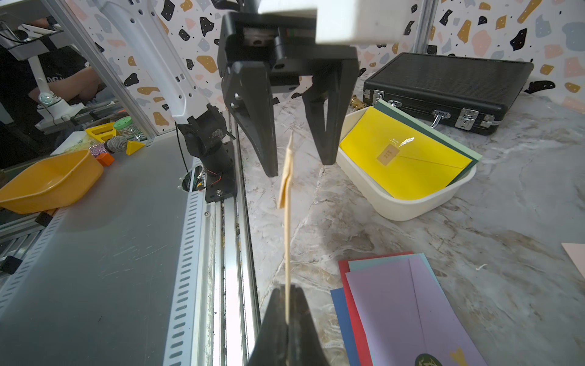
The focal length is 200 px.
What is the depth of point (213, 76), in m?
0.675
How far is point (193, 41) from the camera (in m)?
0.609
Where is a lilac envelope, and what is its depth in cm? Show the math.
Pixel: (411, 323)
Edge pixels: (366, 335), (451, 308)
Size in the image = sqrt((451 - 366)**2 + (335 - 308)**2) = 89 px
Actual size ~ 10.9 cm
Depth = focal length * actual size / size in the image = 200 * 10.9 / 89 = 24.5 cm
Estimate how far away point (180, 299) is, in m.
0.322
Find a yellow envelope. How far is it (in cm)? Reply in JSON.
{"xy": [409, 163], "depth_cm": 35.7}
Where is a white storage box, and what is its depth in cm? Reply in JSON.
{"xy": [399, 210], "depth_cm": 30.3}
